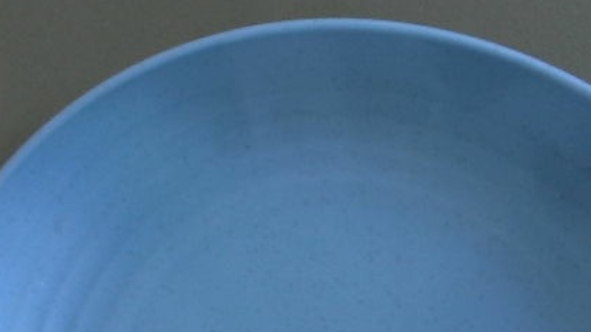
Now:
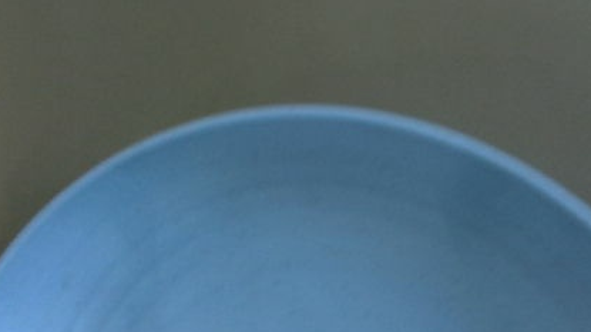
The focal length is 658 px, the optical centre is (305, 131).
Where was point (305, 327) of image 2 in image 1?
[324, 271]
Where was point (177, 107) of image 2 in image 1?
[180, 32]
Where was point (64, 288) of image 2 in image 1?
[56, 230]
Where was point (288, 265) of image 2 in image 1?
[305, 203]
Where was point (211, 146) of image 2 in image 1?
[220, 64]
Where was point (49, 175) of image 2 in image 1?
[39, 112]
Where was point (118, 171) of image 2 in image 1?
[116, 94]
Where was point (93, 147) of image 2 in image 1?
[88, 79]
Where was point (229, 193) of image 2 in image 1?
[240, 121]
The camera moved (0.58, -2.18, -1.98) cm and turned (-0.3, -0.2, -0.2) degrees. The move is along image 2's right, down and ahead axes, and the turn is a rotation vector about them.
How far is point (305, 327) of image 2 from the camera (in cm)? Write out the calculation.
In image 1: (324, 271)
Lens distortion: small
With the camera's turn undone = (324, 271) rotated by (0.3, 0.2, 0.2) degrees = (326, 267)
Shift in y = 267 - 327 = -60 px
Pixels from centre = 267 - 131 = 136 px
Depth = (focal length * move down - pixels from centre * move ahead) / shift = (658 * (-2.18) - 136 * (-1.98)) / (-60) = (-1434.44 - (-269.28)) / (-60) = -1165.16 / (-60) = 19.4 cm
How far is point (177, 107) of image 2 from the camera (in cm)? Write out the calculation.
In image 1: (180, 32)
Lens distortion: small
With the camera's turn undone = (180, 32) rotated by (0.3, 0.2, 0.2) degrees = (183, 28)
Shift in y = 28 - 107 = -79 px
Pixels from centre = 28 - 131 = -103 px
Depth = (focal length * move down - pixels from centre * move ahead) / shift = (658 * (-2.18) - (-103) * (-1.98)) / (-79) = (-1434.44 - 203.94) / (-79) = -1638.38 / (-79) = 20.7 cm
